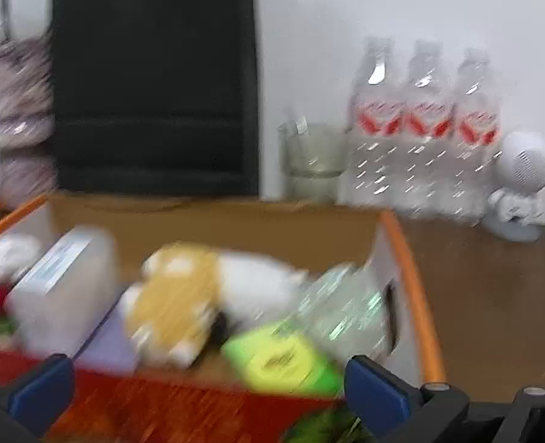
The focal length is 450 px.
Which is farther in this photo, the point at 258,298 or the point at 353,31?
the point at 353,31

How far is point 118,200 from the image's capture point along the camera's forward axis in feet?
1.346

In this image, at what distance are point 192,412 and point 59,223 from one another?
30.2 centimetres

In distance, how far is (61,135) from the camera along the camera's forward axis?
1.710ft

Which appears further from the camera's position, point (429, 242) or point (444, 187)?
point (444, 187)

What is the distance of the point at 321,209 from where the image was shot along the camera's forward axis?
1.286 ft

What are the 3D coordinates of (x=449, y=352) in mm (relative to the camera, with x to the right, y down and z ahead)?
(139, 98, 320)

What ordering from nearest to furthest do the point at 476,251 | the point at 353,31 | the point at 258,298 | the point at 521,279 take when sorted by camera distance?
the point at 258,298
the point at 521,279
the point at 476,251
the point at 353,31

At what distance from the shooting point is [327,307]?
0.288 meters

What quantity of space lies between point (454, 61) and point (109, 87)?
1.428ft

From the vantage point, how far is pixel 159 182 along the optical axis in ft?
1.725

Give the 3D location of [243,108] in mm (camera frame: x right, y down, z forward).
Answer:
(-29, -122, 477)

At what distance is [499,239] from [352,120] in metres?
0.242

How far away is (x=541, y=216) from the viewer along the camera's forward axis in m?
0.583

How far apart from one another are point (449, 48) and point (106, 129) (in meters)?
0.448

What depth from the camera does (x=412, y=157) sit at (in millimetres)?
541

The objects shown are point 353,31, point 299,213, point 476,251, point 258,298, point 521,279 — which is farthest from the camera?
point 353,31

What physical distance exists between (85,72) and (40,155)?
151mm

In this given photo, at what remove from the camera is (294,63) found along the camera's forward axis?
56.7cm

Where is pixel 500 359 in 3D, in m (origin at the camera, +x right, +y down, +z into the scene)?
(0.182, 0.103, 0.312)

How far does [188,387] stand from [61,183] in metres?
0.444

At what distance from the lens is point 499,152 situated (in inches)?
20.53

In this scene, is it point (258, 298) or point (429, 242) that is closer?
point (258, 298)
